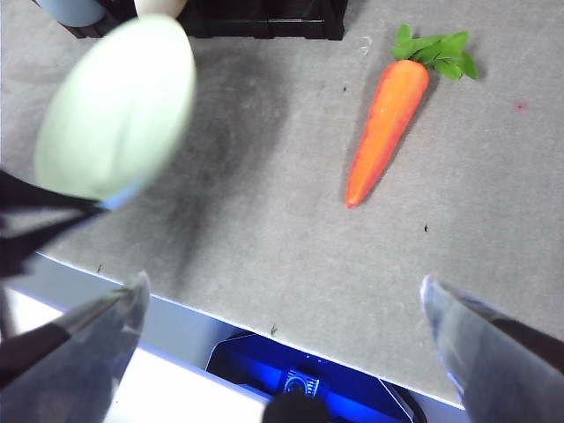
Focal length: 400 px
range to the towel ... towel not visible
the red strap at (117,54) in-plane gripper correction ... not in this picture
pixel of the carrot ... (385,128)
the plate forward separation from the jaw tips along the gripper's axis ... 0.297 metres
